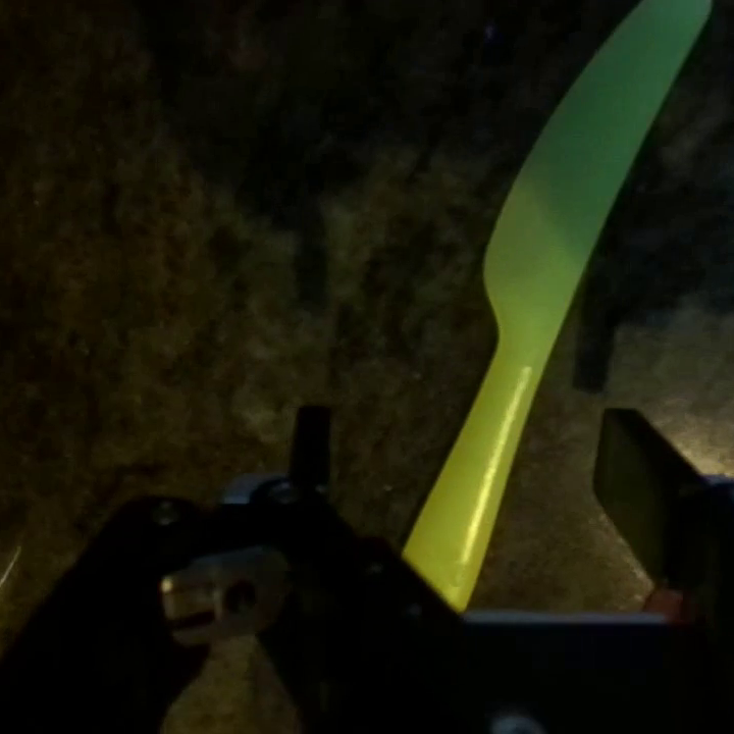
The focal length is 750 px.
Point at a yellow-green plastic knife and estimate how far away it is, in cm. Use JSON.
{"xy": [567, 187], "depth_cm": 16.9}
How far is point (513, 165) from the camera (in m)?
0.171
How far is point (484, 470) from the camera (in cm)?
19.9
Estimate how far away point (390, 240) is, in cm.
18.5
